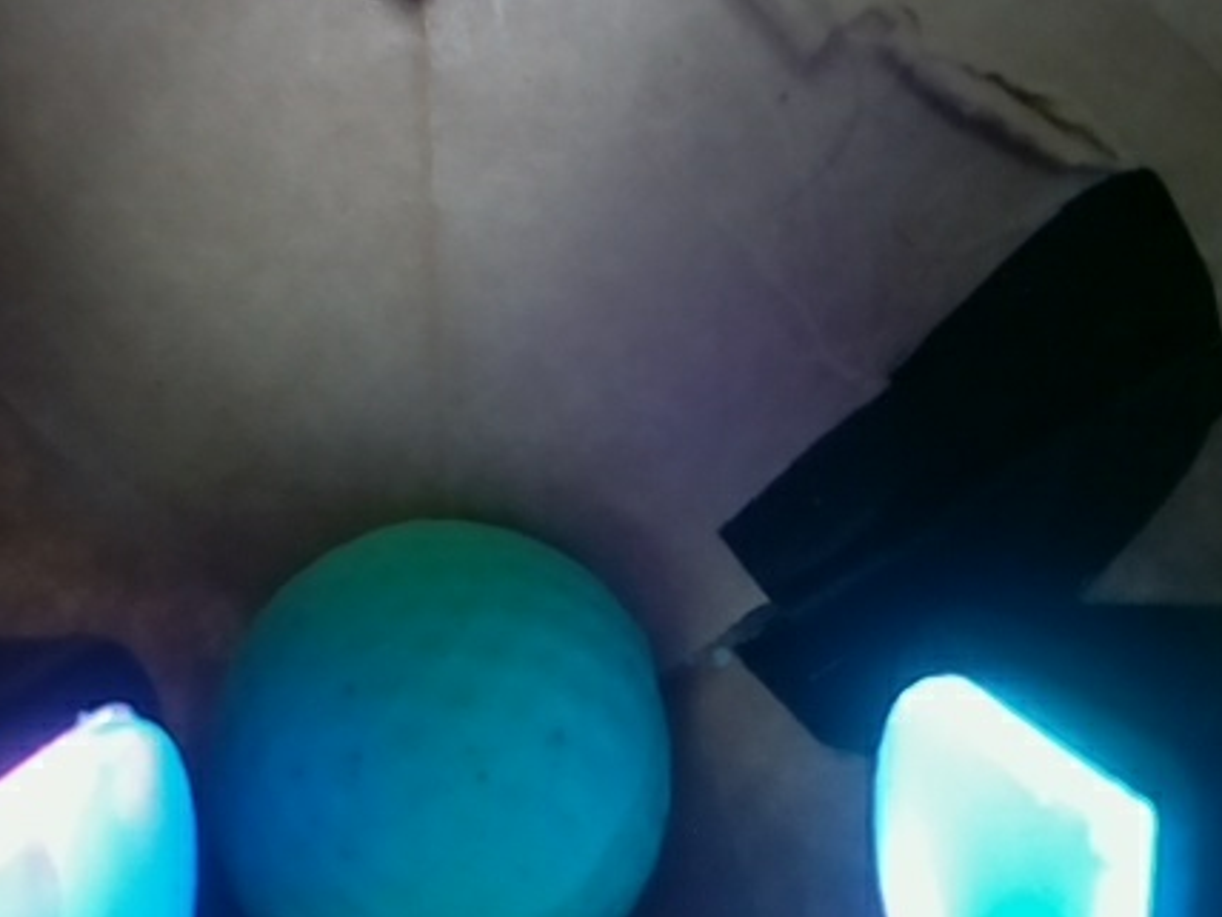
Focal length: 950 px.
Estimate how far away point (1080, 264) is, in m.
0.079
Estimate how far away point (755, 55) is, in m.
0.077
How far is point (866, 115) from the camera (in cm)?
7.7
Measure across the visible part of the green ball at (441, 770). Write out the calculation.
Real size ≈ 3.8 cm
Opposite edges: (217, 733), (667, 809)
Size in the image = sqrt((667 - 217)^2 + (809 - 733)^2) = 456 px
